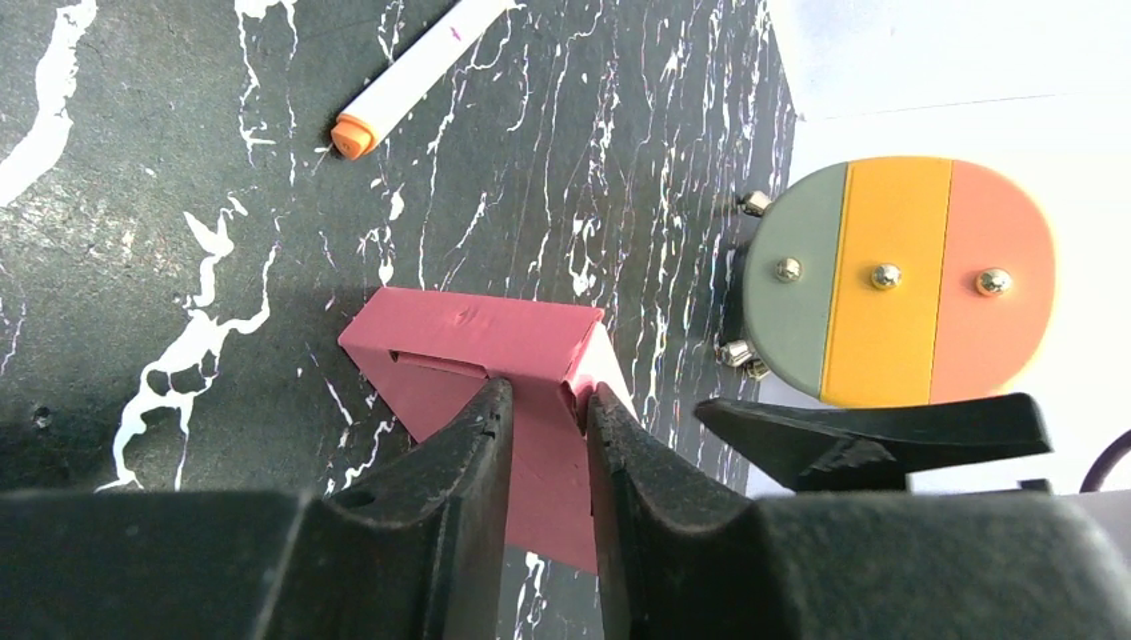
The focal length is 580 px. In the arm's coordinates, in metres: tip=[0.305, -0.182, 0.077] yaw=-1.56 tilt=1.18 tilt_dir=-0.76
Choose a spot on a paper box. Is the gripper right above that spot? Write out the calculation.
Paper box: at (430, 340)
Spot straight below the gripper: (536, 392)
Gap right in the picture ≈ -0.006 m
Gap up in the picture ≈ 0.012 m
Picture right, in the arm's axes = (cos(yaw), sin(yaw)) = (cos(-1.56), sin(-1.56)) = (0.011, -1.000)
Picture up, in the arm's axes = (-sin(yaw), cos(yaw)) = (1.000, 0.011)
Move = gap right * picture right + gap up * picture up = -0.006 * (0.011, -1.000) + 0.012 * (1.000, 0.011) = (0.012, 0.006) m
Goal = tip + move = (0.305, -0.182) + (0.012, 0.006) = (0.317, -0.176) m
Length of the move = sqrt(0.012^2 + 0.006^2) = 0.013 m
Lined up (within 0.02 m)? 0.013 < 0.02, so yes
